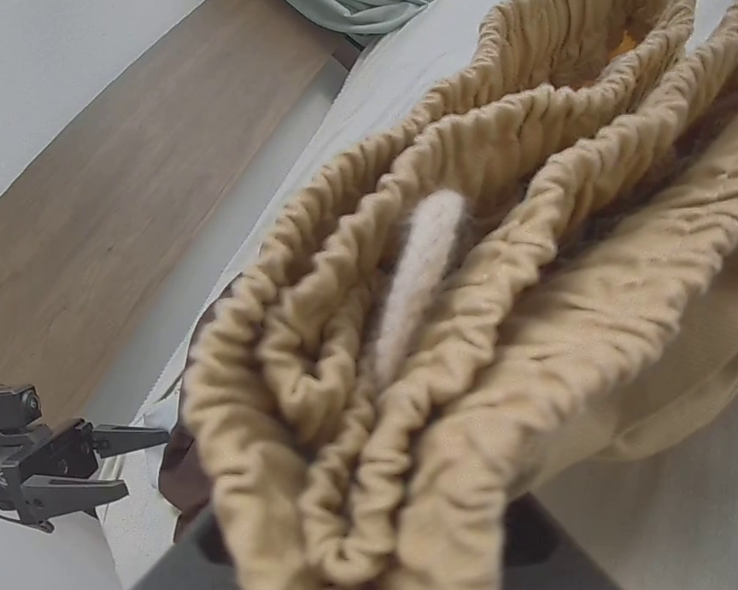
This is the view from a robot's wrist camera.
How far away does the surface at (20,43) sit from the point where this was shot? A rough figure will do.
30 inches or so.
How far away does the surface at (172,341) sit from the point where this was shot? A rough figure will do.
38 inches or so.
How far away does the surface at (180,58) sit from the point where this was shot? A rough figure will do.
39 inches or so.
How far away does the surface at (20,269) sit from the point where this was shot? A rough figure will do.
30 inches or so.
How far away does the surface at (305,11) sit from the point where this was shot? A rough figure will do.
44 inches or so.
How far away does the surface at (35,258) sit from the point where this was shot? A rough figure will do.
31 inches or so.
